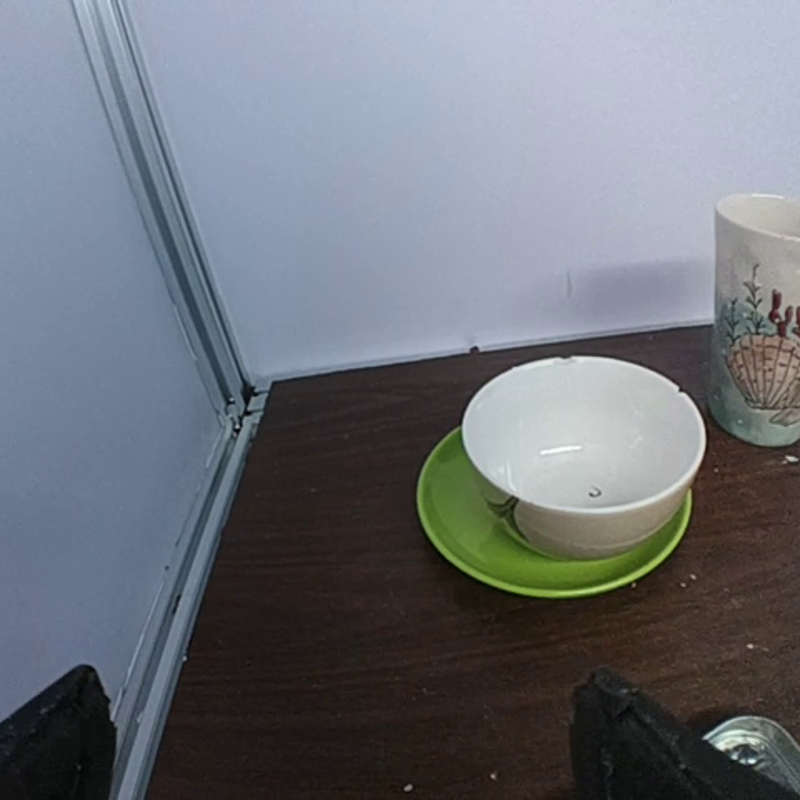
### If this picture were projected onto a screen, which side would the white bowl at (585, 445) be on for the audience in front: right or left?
right

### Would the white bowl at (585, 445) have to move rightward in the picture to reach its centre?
no

